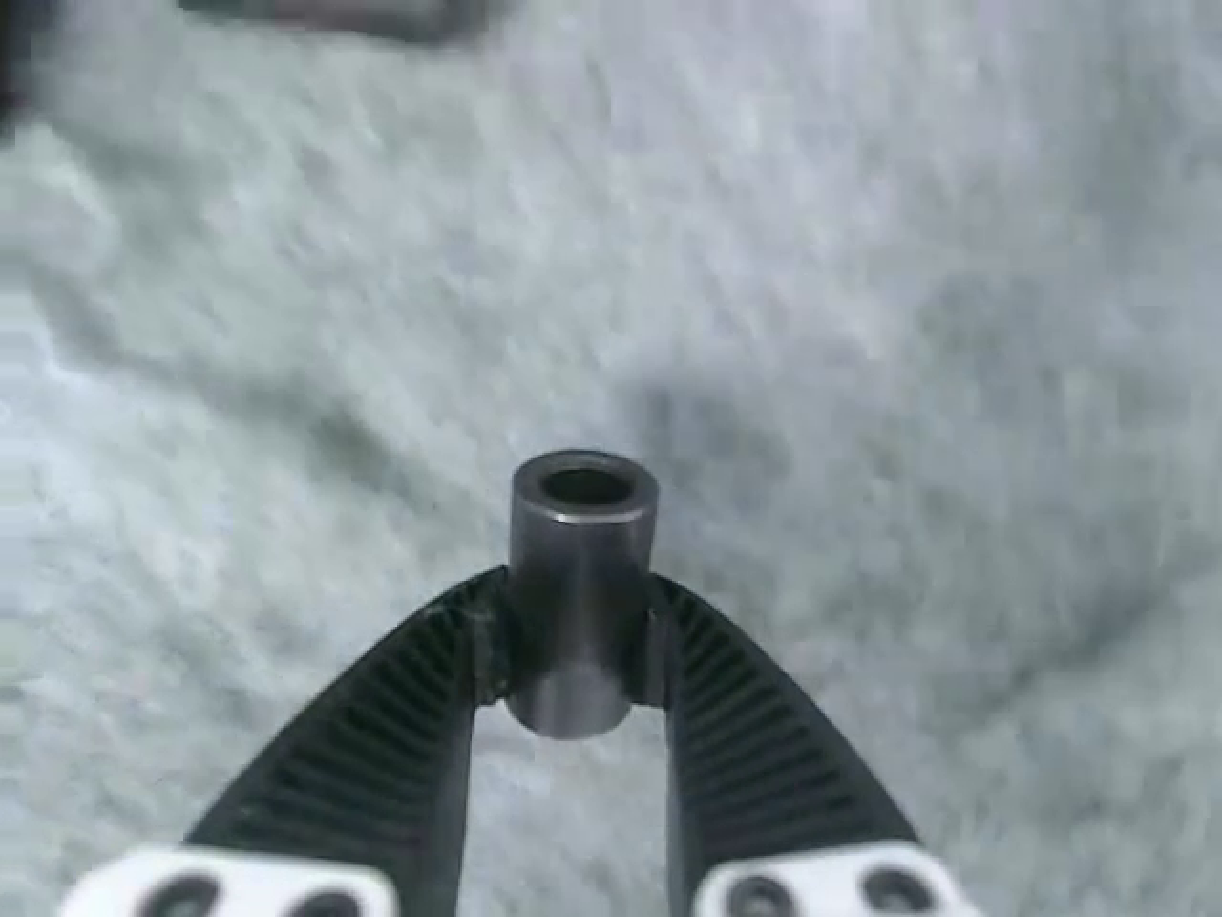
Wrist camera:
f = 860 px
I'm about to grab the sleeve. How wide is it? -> ~0.019 meters.
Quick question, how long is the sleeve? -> ~0.040 meters.
